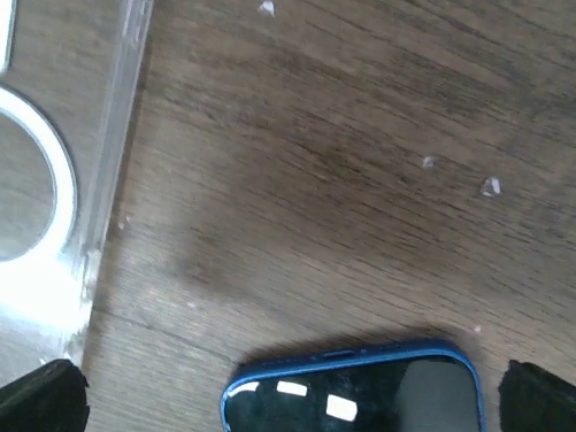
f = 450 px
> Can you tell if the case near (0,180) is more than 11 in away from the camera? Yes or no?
No.
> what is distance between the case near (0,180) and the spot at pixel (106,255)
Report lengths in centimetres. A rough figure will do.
4 cm.
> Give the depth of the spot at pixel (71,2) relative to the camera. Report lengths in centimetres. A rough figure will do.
11 cm.
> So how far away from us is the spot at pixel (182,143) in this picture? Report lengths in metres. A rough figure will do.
0.12 m.
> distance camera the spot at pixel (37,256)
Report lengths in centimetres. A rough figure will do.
13 cm.
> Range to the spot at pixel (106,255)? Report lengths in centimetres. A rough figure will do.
13 cm.
